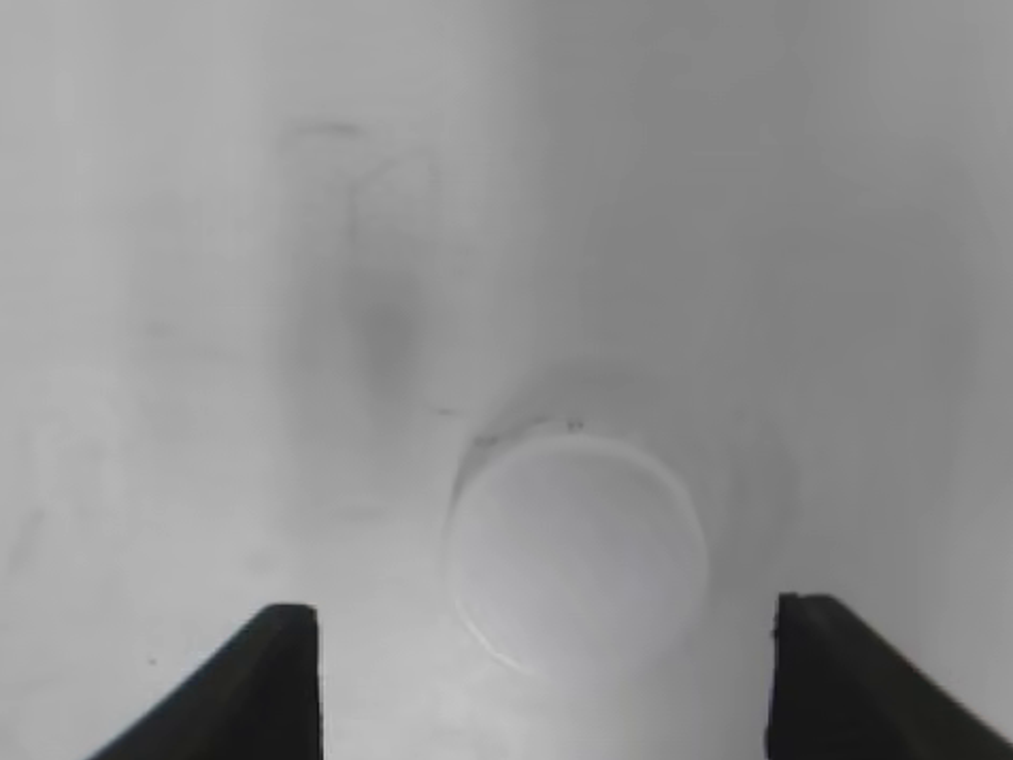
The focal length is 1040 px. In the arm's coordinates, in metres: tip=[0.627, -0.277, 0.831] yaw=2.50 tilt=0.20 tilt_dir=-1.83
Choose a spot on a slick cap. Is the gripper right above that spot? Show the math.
Slick cap: at (577, 552)
Where the gripper would land: (564, 562)
Error right in the picture: about 0.002 m
Error up in the picture: about 0.002 m
Picture right, in the arm's axes = (cos(yaw), sin(yaw)) = (cos(2.50), sin(2.50)) = (-0.801, 0.598)
Picture up, in the arm's axes = (-sin(yaw), cos(yaw)) = (-0.598, -0.801)
Move = error right * picture right + error up * picture up = 0.002 * (-0.801, 0.598) + 0.002 * (-0.598, -0.801) = (-0.003, 0.000) m
Target = tip + move = (0.627, -0.277) + (-0.003, 0.000) = (0.624, -0.277) m
Length of the move = sqrt((-0.003)^2 + 0.000^2) = 0.003 m
Lined up (within 0.02 m)? 0.003 < 0.02, so yes
